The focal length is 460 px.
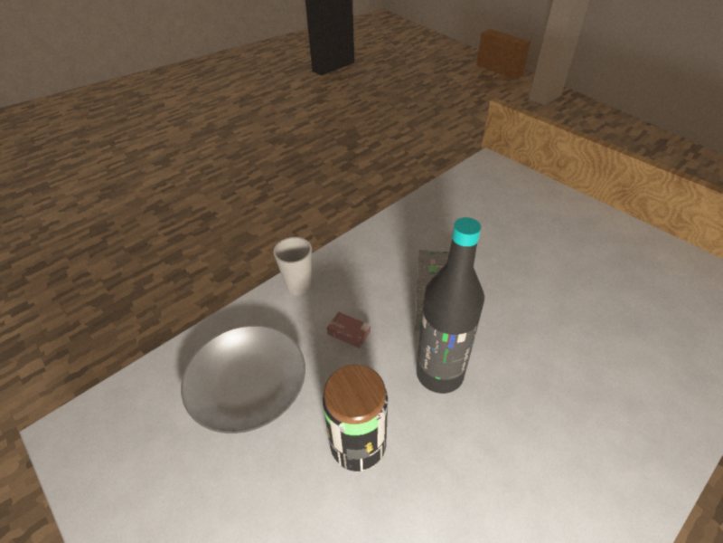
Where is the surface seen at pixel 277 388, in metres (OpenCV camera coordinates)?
(-0.128, 0.180, 0.710)

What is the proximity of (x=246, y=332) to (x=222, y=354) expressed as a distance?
50 mm

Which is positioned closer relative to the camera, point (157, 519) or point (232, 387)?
point (157, 519)

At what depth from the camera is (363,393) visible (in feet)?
1.77

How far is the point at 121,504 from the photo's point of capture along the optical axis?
1.979ft

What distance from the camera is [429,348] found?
0.64 metres

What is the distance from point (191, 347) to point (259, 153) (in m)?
2.04

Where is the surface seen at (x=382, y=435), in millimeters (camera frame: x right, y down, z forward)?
(27, 206, 582)

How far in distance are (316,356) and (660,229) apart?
0.75 metres

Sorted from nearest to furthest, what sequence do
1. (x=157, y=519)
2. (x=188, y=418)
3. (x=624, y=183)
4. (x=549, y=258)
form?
(x=157, y=519) < (x=188, y=418) < (x=549, y=258) < (x=624, y=183)

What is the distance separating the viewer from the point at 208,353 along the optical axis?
730 millimetres

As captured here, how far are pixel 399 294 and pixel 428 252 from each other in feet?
0.32

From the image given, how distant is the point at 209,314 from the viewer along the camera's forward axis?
1.82m

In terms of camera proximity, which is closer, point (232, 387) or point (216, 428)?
point (216, 428)

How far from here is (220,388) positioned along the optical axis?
71.3 centimetres

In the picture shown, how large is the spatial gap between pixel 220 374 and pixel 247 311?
132 mm

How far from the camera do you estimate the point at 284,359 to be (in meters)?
0.73

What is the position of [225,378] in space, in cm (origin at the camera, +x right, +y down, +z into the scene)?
(-21.3, 16.8, 72.5)

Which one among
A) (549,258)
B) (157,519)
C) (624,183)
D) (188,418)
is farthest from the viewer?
(624,183)

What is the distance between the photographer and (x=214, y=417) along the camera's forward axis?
0.67m

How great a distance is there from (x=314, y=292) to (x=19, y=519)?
3.958 feet

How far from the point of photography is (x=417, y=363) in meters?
0.70

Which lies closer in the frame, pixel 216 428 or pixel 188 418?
pixel 216 428
